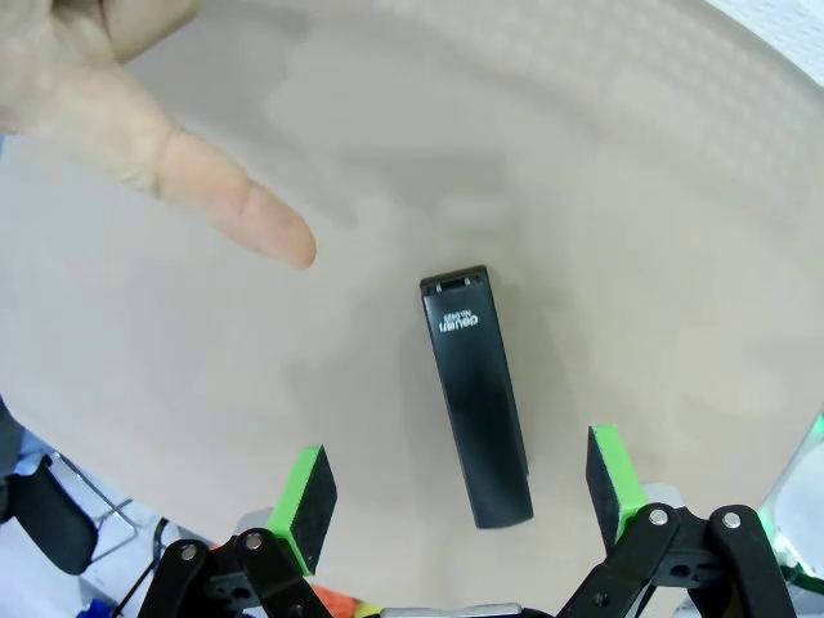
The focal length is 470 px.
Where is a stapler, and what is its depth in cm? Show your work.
Position in the image: (477, 393)
Edge pixels: (447, 406), (513, 392)
Span in pixels = √((513 - 447)² + (406 - 392)²) = 67 px
True span ≈ 2.8 cm
Distance = focal length · true span / span in pixels = 470 · 2.8 / 67 = 19.6 cm
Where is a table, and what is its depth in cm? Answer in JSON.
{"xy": [618, 232], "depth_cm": 21.2}
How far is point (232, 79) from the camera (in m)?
0.207
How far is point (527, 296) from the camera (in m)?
0.225
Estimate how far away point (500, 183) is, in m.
0.211
